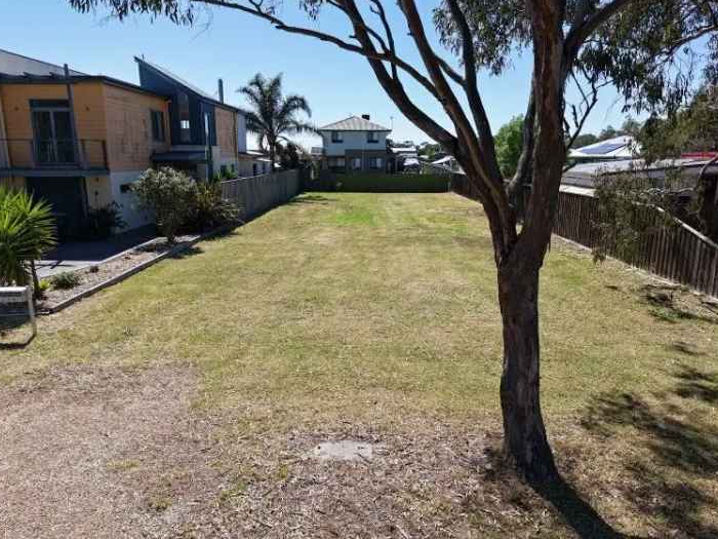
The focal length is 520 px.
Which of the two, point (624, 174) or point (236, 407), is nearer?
point (236, 407)

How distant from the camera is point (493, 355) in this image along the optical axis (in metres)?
7.45

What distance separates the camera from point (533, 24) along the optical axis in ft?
12.7

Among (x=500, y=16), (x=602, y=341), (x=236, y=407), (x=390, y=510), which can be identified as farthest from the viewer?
(x=602, y=341)

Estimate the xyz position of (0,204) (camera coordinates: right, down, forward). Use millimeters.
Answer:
(-6752, -1216, 9738)

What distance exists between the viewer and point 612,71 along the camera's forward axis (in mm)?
5657

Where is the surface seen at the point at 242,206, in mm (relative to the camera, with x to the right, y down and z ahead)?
(-5155, -2768, 22866)

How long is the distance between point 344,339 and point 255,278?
15.2 ft

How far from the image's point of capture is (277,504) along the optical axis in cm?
416

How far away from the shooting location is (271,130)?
1492 inches

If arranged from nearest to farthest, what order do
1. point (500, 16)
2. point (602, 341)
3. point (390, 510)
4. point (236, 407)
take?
point (390, 510)
point (236, 407)
point (500, 16)
point (602, 341)

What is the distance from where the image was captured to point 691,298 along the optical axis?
10511 millimetres

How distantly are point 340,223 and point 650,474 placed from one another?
18.4 metres

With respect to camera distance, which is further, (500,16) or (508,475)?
(500,16)

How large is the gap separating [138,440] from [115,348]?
2.96 metres

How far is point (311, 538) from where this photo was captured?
3796 mm

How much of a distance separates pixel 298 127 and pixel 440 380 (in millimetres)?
34447

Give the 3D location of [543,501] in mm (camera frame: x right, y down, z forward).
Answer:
(1507, 1899, 4229)

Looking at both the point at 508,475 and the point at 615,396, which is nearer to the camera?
the point at 508,475

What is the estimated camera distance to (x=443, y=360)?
7.26 m

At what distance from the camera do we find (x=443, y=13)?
742 centimetres

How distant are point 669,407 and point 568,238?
11830 millimetres

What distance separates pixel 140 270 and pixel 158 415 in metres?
7.89
